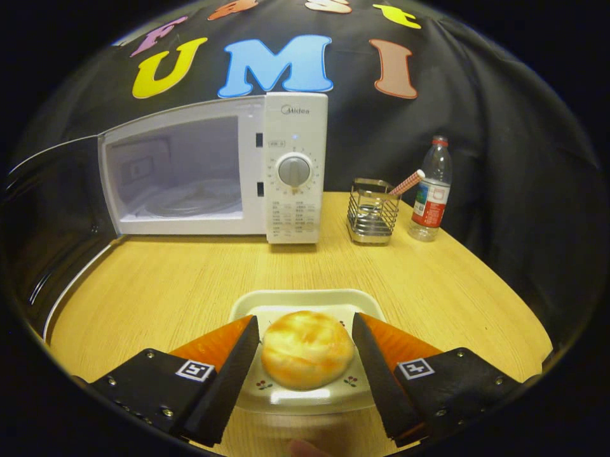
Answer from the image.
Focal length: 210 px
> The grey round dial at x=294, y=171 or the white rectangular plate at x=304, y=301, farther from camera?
grey round dial
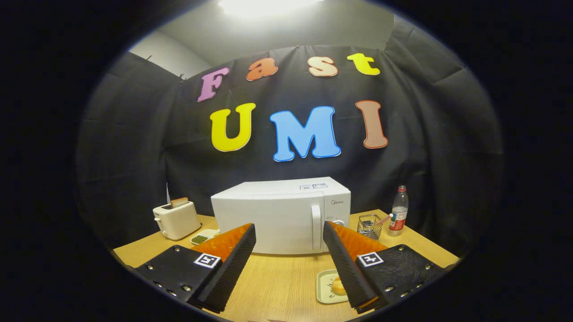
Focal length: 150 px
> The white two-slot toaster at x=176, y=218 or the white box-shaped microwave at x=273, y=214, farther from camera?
white two-slot toaster
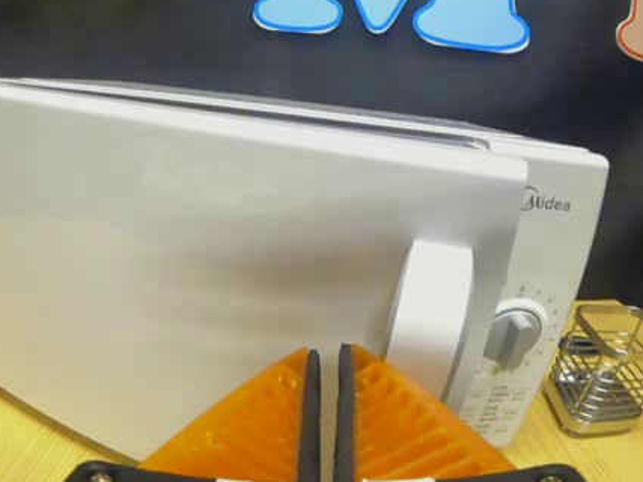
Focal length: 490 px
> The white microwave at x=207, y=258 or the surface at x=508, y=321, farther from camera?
surface at x=508, y=321
